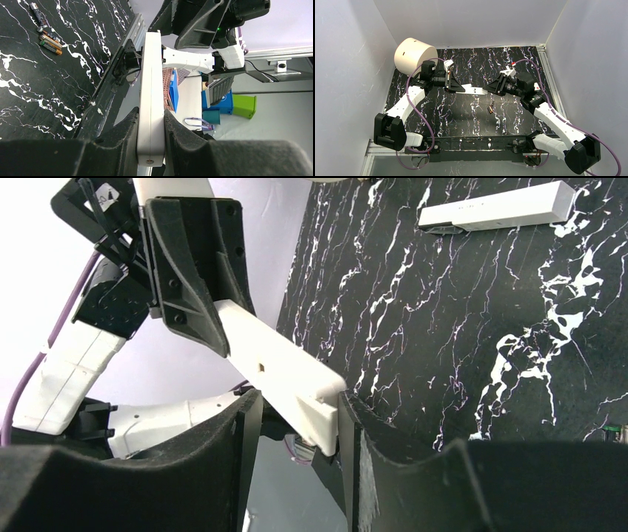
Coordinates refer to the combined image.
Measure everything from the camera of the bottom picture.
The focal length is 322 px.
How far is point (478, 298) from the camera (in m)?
0.342
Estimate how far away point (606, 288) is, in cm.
24.8
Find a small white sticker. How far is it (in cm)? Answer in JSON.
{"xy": [110, 192], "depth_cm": 26.8}
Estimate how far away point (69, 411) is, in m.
0.391
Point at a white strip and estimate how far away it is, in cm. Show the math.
Pixel: (495, 207)
Opposite edges: (419, 222), (573, 199)
Size in pixels = √((573 - 419)² + (222 - 199)²) = 156 px
True size ≈ 14.9 cm
Depth = focal length × true size / size in pixels = 322 × 14.9 / 156 = 30.8 cm
